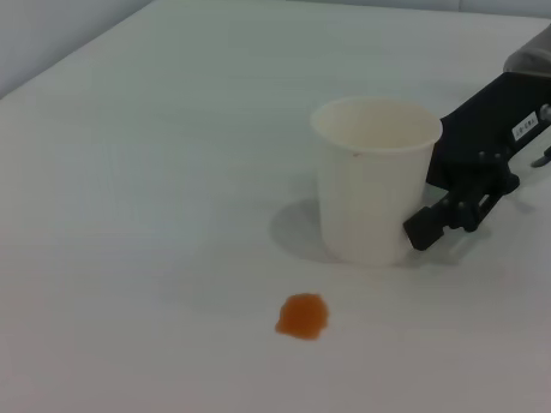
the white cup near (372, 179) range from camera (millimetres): 389
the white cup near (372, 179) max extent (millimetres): 100
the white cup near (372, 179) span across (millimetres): 59
